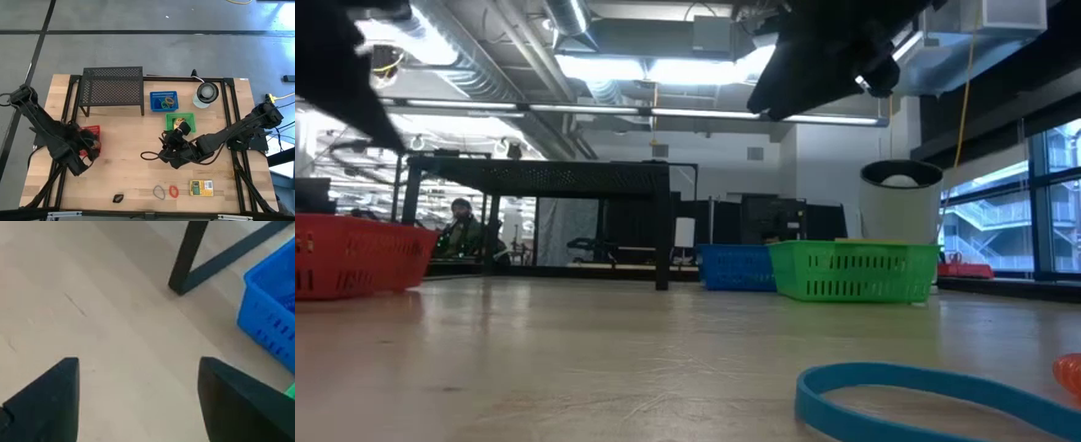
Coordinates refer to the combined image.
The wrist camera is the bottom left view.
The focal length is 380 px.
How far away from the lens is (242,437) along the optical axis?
0.276 feet

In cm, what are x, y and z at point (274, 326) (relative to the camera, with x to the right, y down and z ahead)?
(9.7, -0.4, 30.6)

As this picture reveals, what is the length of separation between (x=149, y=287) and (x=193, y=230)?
77 mm

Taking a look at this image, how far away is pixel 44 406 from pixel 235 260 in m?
0.347

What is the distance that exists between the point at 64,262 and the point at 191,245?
11.9cm

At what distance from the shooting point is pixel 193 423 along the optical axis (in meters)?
0.284

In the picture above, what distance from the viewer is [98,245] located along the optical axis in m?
0.364

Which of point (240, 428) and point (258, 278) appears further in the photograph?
point (258, 278)

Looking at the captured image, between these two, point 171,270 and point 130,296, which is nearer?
point 130,296

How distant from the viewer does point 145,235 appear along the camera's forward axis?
38.5 centimetres

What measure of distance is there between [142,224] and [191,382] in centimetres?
18.2

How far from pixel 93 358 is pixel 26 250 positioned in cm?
12.7

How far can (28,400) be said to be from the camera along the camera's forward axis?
76mm

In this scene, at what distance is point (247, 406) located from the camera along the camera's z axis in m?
0.081

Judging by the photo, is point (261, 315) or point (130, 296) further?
point (130, 296)

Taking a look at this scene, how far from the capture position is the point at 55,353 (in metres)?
0.290

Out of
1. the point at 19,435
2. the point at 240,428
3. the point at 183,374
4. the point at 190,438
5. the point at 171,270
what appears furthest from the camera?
the point at 171,270

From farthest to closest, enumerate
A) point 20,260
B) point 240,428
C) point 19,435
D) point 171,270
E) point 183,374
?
point 171,270, point 20,260, point 183,374, point 240,428, point 19,435

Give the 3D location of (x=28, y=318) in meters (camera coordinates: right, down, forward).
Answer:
(-0.097, -0.011, 0.302)

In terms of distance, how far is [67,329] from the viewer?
304 millimetres

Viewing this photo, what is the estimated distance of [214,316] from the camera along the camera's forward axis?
345 millimetres

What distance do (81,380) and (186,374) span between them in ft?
0.272

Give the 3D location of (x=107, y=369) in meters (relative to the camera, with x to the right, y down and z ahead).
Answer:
(-0.032, 0.029, 0.292)
